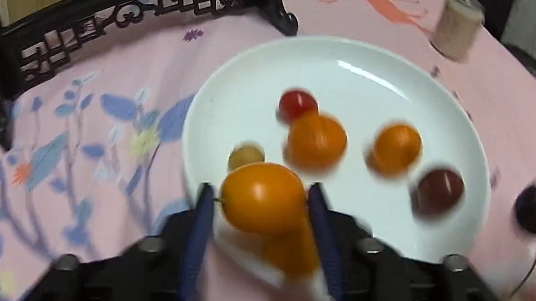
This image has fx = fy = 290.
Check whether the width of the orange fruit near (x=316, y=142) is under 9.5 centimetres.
Yep.
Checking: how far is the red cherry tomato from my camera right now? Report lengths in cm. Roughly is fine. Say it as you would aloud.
Twenty-four centimetres.
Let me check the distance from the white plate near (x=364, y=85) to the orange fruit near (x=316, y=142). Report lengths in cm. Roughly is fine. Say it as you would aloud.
Twelve centimetres.
